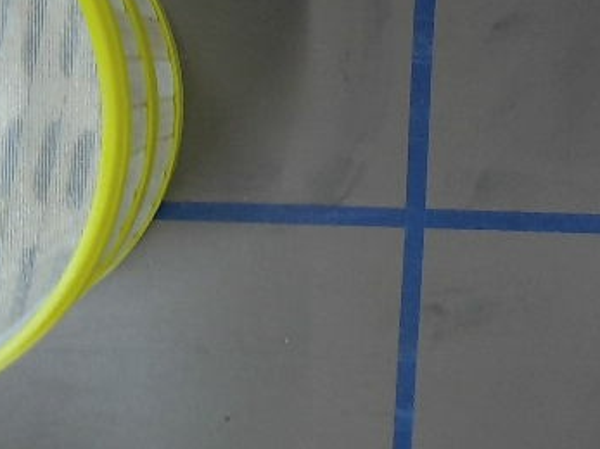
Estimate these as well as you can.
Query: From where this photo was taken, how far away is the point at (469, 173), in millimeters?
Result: 390
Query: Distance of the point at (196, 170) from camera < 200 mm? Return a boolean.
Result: False
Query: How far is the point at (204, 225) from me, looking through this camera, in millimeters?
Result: 399
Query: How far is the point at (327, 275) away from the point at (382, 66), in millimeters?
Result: 107
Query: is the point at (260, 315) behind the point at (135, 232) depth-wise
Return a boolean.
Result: True
